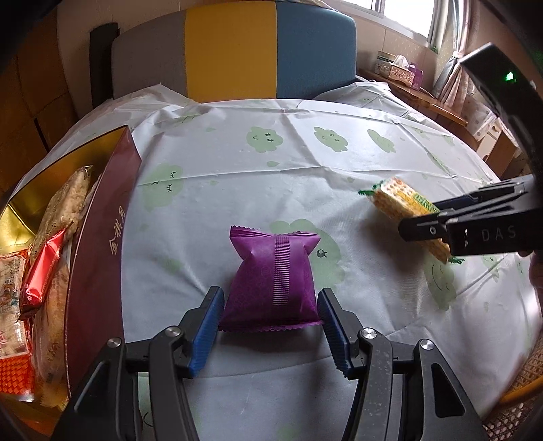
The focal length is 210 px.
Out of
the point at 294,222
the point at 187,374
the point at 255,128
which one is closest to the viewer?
the point at 187,374

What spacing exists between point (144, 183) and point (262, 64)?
790mm

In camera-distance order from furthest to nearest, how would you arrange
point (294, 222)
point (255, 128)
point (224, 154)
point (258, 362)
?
point (255, 128) → point (224, 154) → point (294, 222) → point (258, 362)

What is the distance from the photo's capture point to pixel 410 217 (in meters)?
0.135

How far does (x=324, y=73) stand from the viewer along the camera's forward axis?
2.197 feet

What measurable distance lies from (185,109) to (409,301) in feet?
1.365

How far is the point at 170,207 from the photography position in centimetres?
16.1

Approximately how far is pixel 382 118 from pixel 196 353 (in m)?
0.472

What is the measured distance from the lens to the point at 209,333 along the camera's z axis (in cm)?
8.7

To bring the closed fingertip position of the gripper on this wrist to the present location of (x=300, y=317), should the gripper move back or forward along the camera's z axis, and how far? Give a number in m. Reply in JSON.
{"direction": "back", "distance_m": 0.029}

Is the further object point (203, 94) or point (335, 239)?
point (203, 94)

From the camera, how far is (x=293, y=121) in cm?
27.3

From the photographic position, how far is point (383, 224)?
0.545 feet

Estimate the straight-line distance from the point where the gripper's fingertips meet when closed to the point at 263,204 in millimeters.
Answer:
73

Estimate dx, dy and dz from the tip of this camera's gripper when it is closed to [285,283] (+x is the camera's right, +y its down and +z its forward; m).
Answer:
(0.008, -0.012, -0.030)

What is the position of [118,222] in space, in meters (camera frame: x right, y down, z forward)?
(-0.114, -0.011, 0.127)

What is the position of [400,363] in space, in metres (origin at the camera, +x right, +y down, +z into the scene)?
(0.053, 0.051, 0.060)

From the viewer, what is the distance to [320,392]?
0.088 m

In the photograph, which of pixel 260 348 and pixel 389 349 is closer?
pixel 389 349

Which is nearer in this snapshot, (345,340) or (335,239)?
(345,340)

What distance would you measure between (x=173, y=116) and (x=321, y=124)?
236 mm

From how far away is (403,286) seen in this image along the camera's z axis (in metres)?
0.131

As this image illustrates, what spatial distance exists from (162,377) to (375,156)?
0.302 metres

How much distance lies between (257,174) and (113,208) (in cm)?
13.1

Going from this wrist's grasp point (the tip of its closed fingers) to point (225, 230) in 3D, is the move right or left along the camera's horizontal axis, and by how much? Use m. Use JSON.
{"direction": "left", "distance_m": 0.033}

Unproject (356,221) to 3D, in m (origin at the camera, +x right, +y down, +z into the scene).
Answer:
(0.074, -0.014, 0.166)

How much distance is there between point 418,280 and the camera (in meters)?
0.134
